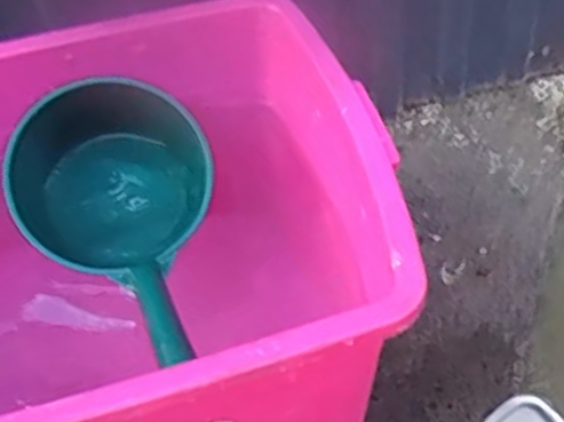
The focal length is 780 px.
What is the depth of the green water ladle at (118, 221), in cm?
71.2
